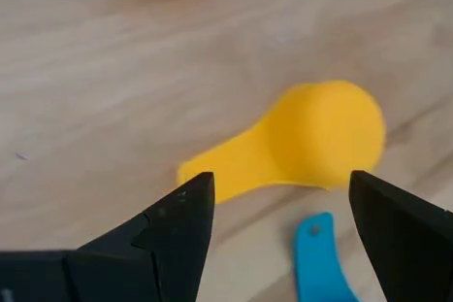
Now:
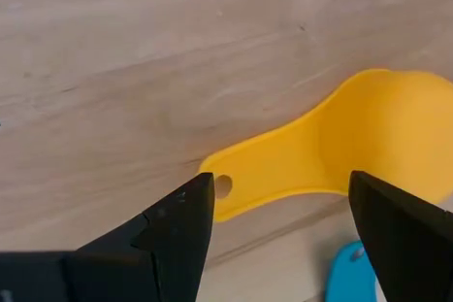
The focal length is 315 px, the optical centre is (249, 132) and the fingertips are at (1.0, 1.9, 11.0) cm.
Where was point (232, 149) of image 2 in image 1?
[202, 157]
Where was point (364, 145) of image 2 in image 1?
[302, 142]
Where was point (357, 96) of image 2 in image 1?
[290, 104]
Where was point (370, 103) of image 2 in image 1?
[297, 107]
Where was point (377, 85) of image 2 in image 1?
[301, 95]
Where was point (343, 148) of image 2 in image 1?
[289, 146]
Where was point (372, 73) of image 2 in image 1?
[299, 87]
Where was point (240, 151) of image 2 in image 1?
[208, 158]
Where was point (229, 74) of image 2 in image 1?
[191, 101]
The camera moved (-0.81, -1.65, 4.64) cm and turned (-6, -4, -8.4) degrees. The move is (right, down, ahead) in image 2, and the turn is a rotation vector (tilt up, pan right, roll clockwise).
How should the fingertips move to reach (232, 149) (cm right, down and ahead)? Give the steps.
Same point in image 1: (202, 157)
Lens distortion: small
Without the rotation = (202, 157) rotated by (6, 4, 8.4) degrees = (224, 119)
Parallax in y = 119 - 149 = -30 px
Pixels from centre = 119 - 132 = -13 px
Depth = (focal length × move down - pixels from centre × move ahead) / parallax = (315 × (-1.65) - (-13) × 4.64) / (-30) = (-519.75 - (-60.32)) / (-30) = -459.43 / (-30) = 15.3 cm
Right of the camera = (x - centre x) × depth / focal length = (232 - 249) × 15.3 / 315 = -0.8 cm
Down from the camera = (y - centre y) × depth / focal length = (149 - 132) × 15.3 / 315 = 0.8 cm
From the fingertips = (right, down, depth) - fingertips = (-0.8, 0.8, 15.3) - (1.0, 1.9, 11.0) = (-1.8, -1.1, 4.3) cm
If I closed now, would that point be between the fingertips? no
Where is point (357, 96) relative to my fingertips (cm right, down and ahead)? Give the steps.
Same point in image 1: (290, 104)
Lens distortion: small
Without the rotation = (290, 104) rotated by (6, 4, 8.4) degrees = (320, 78)
Parallax in x = 320 - 357 = -37 px
Pixels from centre = 320 - 249 = 71 px
Depth = (focal length × move right - pixels from centre × move ahead) / parallax = (315 × (-0.81) - 71 × 4.64) / (-37) = (-255.15 - 329.44) / (-37) = -584.59 / (-37) = 15.8 cm
Right of the camera = (x - centre x) × depth / focal length = (357 - 249) × 15.8 / 315 = 5.4 cm
Down from the camera = (y - centre y) × depth / focal length = (96 - 132) × 15.8 / 315 = -1.8 cm
From the fingertips = (right, down, depth) - fingertips = (5.4, -1.8, 15.8) - (1.0, 1.9, 11.0) = (4.4, -3.7, 4.8) cm
If I closed now, would that point be between the fingertips? no
